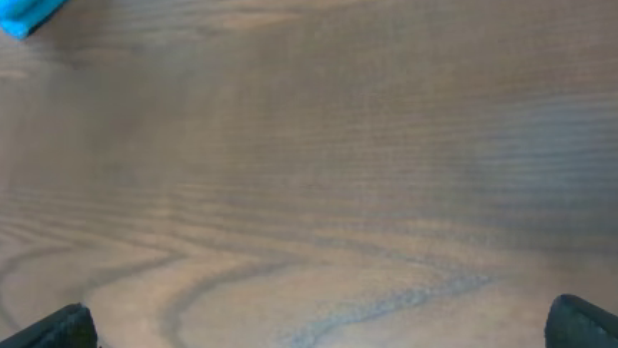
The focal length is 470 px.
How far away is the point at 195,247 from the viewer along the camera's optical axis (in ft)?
1.003

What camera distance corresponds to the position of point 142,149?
0.364 meters

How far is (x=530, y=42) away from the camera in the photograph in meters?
0.248

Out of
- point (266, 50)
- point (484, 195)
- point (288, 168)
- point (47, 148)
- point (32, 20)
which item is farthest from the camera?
point (32, 20)

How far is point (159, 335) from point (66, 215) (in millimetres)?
150

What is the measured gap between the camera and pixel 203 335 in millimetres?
279

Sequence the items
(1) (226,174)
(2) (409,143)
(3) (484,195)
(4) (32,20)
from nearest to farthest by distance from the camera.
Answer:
(3) (484,195) → (2) (409,143) → (1) (226,174) → (4) (32,20)

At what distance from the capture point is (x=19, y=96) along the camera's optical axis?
487mm

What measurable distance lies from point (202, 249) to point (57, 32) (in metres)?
0.349

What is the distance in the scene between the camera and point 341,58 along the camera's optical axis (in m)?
0.304

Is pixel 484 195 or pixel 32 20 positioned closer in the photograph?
pixel 484 195

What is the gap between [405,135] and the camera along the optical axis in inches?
10.36

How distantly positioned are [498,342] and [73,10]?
51.6cm

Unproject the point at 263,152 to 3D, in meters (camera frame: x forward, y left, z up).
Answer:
(0.306, 0.030, 0.014)

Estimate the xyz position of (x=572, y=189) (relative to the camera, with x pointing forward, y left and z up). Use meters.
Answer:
(0.214, -0.122, -0.007)

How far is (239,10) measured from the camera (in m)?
0.370

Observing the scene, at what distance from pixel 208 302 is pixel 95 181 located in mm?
163

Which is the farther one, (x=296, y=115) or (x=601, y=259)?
(x=296, y=115)

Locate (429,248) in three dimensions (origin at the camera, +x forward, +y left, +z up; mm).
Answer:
(235, -61, -38)

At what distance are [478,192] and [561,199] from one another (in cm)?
3.7

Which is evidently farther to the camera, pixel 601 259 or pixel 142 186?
pixel 142 186

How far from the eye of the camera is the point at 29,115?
1.524 feet

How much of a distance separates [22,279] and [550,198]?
389 mm
